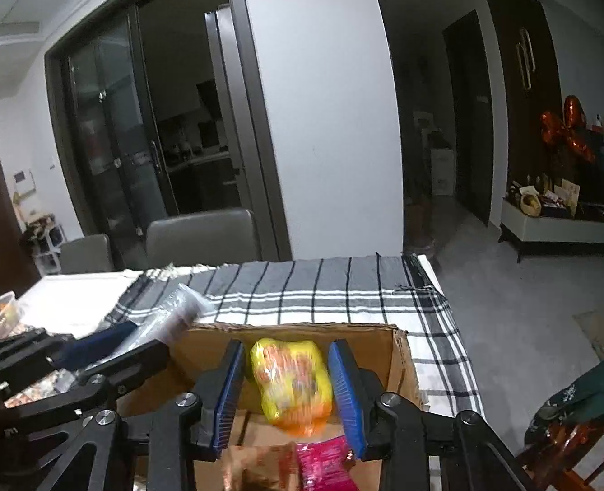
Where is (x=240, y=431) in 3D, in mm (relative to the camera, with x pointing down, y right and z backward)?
(205, -67, -253)

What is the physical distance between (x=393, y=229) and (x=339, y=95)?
0.703 metres

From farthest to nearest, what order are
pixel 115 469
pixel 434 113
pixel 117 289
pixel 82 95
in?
pixel 434 113 > pixel 82 95 > pixel 117 289 > pixel 115 469

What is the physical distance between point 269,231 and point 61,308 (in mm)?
1135

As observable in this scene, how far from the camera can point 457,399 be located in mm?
259

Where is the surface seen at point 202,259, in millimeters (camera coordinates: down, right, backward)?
(33, -263, -704)

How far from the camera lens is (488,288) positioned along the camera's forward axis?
58.85 inches

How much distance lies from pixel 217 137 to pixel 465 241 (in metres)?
3.227

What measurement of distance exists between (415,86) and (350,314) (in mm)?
3422

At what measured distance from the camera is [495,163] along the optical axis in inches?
76.78

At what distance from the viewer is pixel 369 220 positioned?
4.485 feet

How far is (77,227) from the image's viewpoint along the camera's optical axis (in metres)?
1.619

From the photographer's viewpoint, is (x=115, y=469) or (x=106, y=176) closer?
(x=115, y=469)

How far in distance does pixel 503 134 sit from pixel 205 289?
2.432 meters

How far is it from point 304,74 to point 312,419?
4.253 feet

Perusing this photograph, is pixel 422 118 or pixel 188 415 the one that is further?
pixel 422 118

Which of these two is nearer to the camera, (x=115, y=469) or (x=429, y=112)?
(x=115, y=469)

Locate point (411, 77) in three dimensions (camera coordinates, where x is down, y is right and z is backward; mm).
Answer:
(-2080, 1348, -2773)

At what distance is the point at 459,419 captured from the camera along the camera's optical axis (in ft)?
0.207

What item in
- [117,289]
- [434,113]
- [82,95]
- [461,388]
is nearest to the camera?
[461,388]

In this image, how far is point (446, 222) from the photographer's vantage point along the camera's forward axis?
96.18 inches

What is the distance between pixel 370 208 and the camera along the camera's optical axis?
4.381 feet

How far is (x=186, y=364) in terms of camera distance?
25.3 cm
